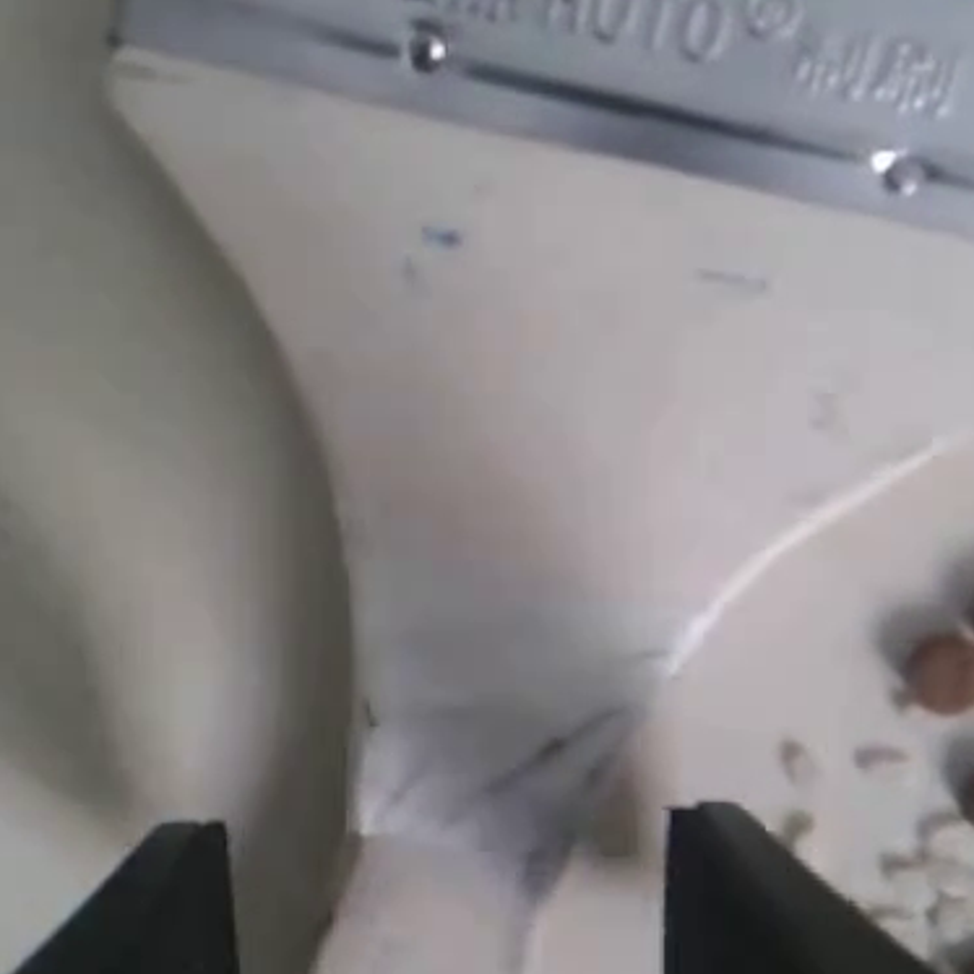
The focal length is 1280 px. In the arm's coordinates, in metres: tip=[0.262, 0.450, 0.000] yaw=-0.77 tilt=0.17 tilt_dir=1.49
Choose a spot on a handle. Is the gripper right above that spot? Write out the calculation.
Handle: pixel (459, 631)
Spot straight below the gripper: (446, 900)
Gap right in the image ≈ 0.001 m
Gap up in the image ≈ 0.026 m
Image right, in the arm's axes = (cos(yaw), sin(yaw)) = (cos(-0.77), sin(-0.77)) = (0.718, -0.696)
Image up, in the arm's axes = (-sin(yaw), cos(yaw)) = (0.696, 0.718)
Move = gap right · image right + gap up · image up = 0.001 · (0.718, -0.696) + 0.026 · (0.696, 0.718) = (0.019, 0.018) m
New position = tip + move = (0.262, 0.450) + (0.019, 0.018) = (0.281, 0.468) m
Distance to move = √(0.019² + 0.018²) = 0.026 m
Lined up (within 0.02 m)? 0.026 ≥ 0.02, so no
